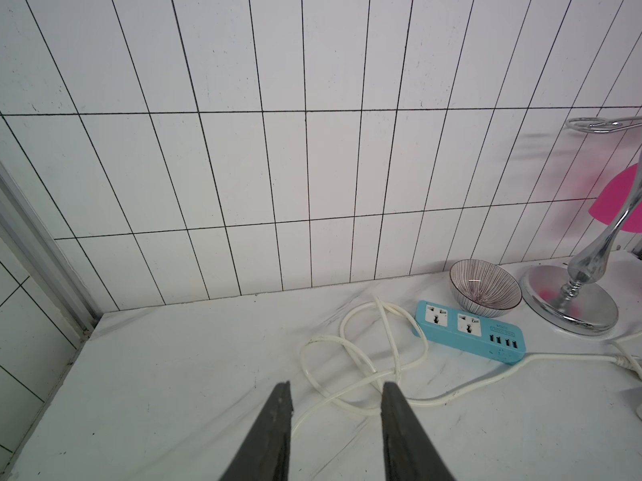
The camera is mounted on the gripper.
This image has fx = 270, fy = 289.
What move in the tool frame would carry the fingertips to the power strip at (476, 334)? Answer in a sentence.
In the gripper's frame, the offset from the fingertips to the power strip at (476, 334) is 21.7 cm to the right, 21.0 cm down and 23.9 cm forward.
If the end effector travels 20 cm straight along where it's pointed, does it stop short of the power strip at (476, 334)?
yes
